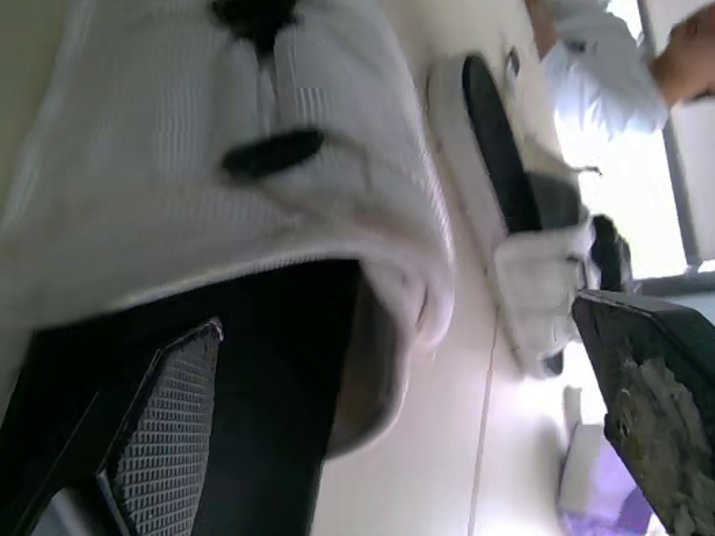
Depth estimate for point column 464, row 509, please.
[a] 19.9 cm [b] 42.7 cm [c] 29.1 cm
[c] 29.1 cm
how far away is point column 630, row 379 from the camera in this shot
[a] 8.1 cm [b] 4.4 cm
[a] 8.1 cm
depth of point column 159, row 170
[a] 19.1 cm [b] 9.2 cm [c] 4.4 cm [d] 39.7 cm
[b] 9.2 cm
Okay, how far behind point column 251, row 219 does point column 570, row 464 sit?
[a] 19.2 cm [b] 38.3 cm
[b] 38.3 cm
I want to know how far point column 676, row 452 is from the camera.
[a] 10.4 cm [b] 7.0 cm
[b] 7.0 cm
